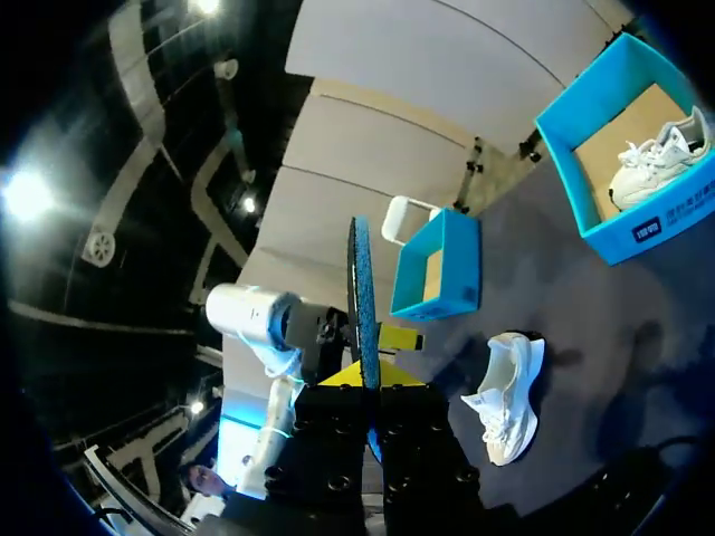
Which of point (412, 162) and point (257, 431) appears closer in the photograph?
point (257, 431)

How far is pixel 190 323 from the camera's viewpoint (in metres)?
4.307

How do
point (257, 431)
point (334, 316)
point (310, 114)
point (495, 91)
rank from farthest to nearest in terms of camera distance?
point (310, 114)
point (257, 431)
point (495, 91)
point (334, 316)

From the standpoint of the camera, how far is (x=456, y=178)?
87.40 inches

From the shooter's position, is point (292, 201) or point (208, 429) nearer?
point (292, 201)

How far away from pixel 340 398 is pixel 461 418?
63.0 cm

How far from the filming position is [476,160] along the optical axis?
2.160 metres

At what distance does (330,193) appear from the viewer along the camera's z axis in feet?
6.844

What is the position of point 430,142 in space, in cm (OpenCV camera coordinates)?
(58.3, -134.1, 206.7)

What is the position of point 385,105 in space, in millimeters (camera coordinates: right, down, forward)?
(127, -1669, 1885)

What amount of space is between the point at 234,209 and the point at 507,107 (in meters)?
5.402

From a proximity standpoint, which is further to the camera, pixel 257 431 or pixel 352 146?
pixel 352 146

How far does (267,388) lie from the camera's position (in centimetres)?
176.5

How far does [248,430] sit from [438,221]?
2158 millimetres

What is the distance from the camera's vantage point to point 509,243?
55.9 cm

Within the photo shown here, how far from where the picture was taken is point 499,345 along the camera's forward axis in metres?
0.377

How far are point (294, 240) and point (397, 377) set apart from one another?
7.002ft

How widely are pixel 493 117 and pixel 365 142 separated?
120.7 cm

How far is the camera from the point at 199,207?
12.353ft

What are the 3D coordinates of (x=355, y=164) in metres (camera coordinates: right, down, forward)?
(-0.163, -1.041, 2.055)

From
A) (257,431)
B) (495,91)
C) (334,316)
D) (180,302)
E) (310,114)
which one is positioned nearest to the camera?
(334,316)

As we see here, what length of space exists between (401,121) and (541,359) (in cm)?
233.0

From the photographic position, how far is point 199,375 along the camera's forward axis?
4564mm
